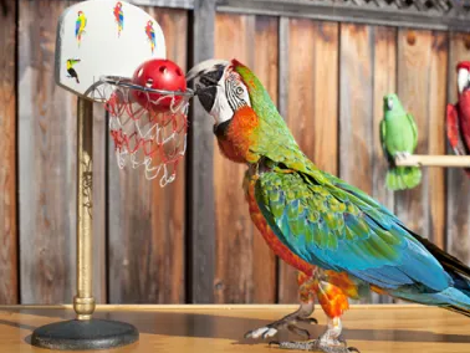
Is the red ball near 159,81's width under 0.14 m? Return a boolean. true
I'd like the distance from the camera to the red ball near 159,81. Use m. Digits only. 1.55
